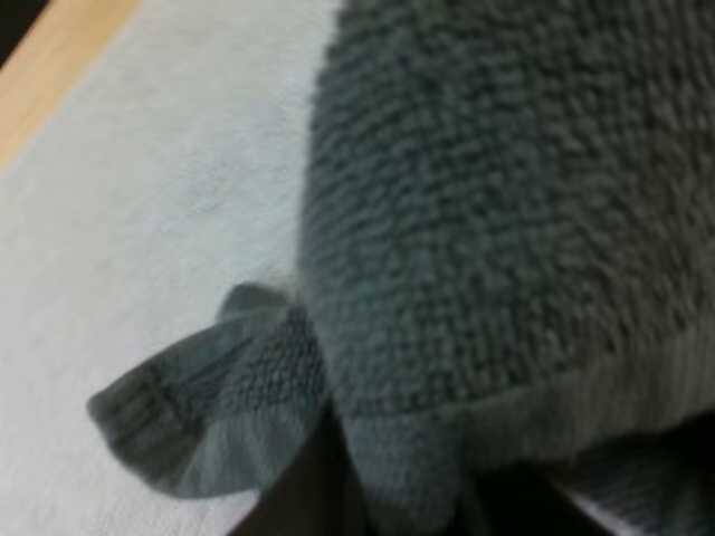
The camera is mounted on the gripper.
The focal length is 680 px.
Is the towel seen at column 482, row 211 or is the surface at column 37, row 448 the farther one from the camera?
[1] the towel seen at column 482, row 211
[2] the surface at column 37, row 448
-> 2
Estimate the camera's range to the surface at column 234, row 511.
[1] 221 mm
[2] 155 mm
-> 1
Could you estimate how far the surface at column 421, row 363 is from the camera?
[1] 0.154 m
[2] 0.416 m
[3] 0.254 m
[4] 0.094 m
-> 4
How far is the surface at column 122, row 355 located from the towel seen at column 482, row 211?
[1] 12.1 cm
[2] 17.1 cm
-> 2
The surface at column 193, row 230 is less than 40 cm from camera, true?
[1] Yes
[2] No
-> 1
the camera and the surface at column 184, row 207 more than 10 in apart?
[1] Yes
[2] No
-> 2
